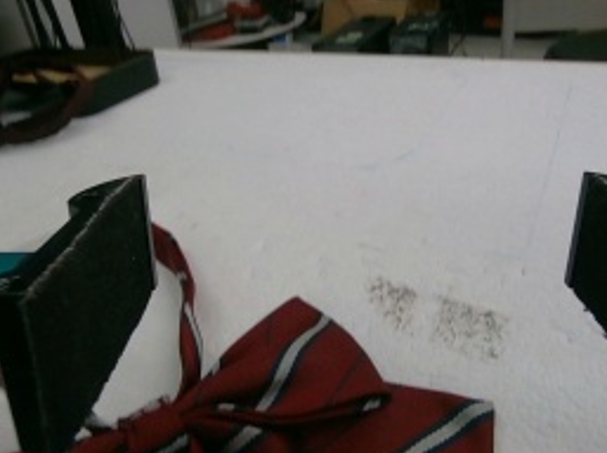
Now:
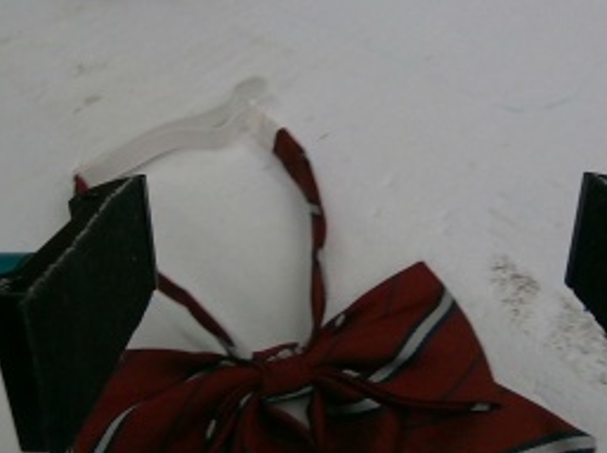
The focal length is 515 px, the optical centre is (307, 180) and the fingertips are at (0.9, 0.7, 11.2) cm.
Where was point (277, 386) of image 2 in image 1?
[145, 444]
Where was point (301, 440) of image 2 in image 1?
out of view
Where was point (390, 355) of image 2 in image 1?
[267, 379]
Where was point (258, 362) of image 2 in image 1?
[123, 424]
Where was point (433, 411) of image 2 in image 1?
[325, 426]
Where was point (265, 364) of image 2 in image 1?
[131, 423]
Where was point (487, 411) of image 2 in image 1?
[380, 407]
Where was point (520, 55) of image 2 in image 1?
[368, 129]
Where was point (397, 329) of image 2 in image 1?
[272, 352]
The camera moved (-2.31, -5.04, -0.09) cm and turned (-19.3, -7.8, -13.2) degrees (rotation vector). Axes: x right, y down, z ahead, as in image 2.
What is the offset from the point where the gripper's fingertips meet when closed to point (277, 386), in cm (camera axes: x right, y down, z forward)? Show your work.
In image 1: (145, 444)
Lens distortion: small
Without the rotation = (145, 444) rotated by (19.3, 7.8, 13.2) degrees = (200, 217)
Disparity in y = 217 − 386 = -169 px
Pixels from centre = 217 − 180 = 37 px
Depth = (focal length × move down − pixels from centre × move ahead) / disparity = (515 × (-5.04) − 37 × (-0.09)) / (-169) = (-2595.6 − (-3.33)) / (-169) = -2592.27 / (-169) = 15.3 cm
Right of the camera = (x − centre x) × depth / focal length = (277 − 307) × 15.3 / 515 = -0.9 cm
Down from the camera = (y − centre y) × depth / focal length = (386 − 180) × 15.3 / 515 = 6.1 cm
From the fingertips = (right, down, depth) − fingertips = (-0.9, 6.1, 15.3) − (0.9, 0.7, 11.2) = (-1.8, 5.4, 4.1) cm
Would the fingertips close on that exact spot? no
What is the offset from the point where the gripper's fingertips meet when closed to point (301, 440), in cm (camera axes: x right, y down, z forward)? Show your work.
In image 1: out of view, so can't triangulate
Depth ≈ 15.1 cm
Right of the camera = (x − centre x) × depth / focal length = (301 − 307) × 15.1 / 515 = -0.2 cm
Down from the camera = (y − centre y) × depth / focal length = (440 − 180) × 15.1 / 515 = 7.6 cm
From the fingertips = (right, down, depth) − fingertips = (-0.2, 7.6, 15.1) − (0.9, 0.7, 11.2) = (-1.1, 6.9, 3.9) cm
Would the fingertips close on that exact spot? no
